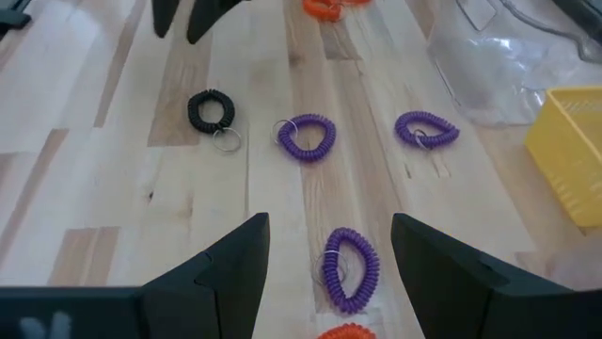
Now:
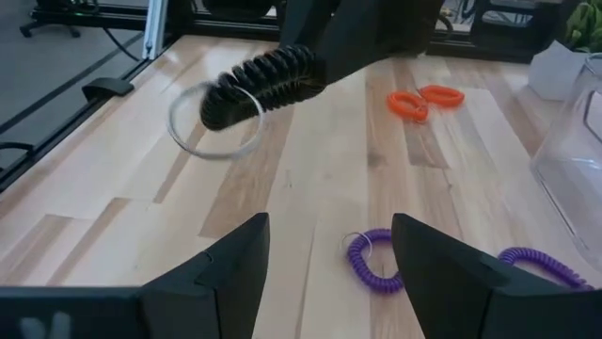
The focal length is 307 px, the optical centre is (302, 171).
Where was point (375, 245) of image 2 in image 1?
[301, 128]
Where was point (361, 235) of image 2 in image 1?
[288, 122]
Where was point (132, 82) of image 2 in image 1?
[26, 11]
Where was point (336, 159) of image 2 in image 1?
[260, 64]
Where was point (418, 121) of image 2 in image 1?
[331, 19]
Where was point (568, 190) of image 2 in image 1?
[453, 64]
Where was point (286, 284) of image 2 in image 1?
[231, 169]
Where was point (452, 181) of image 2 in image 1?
[363, 69]
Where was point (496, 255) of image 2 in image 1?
[395, 121]
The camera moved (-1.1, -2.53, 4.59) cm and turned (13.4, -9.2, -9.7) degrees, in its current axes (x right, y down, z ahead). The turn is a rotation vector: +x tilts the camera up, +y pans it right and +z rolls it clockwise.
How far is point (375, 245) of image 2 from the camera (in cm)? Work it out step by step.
Match in image 1: (301, 128)
Lens distortion: small
With the camera's turn undone = (301, 128) rotated by (-13.4, 9.2, 9.7) degrees = (352, 205)
Shift in y = 205 − 245 = -40 px
Pixels from centre = 205 − 171 = 34 px
Depth = (focal length × move down − pixels from centre × move ahead) ÷ shift = (307 × (-2.53) − 34 × 4.59) ÷ (-40) = (-776.71 − 156.06) ÷ (-40) = -932.77 ÷ (-40) = 23.3 cm
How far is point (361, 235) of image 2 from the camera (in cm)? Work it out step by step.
Match in image 1: (288, 122)
Lens distortion: small
With the camera's turn undone = (288, 122) rotated by (-13.4, 9.2, 9.7) degrees = (340, 197)
Shift in y = 197 − 235 = -38 px
Pixels from centre = 197 − 171 = 26 px
Depth = (focal length × move down − pixels from centre × move ahead) ÷ shift = (307 × (-2.53) − 26 × 4.59) ÷ (-38) = (-776.71 − 119.34) ÷ (-38) = -896.05 ÷ (-38) = 23.6 cm
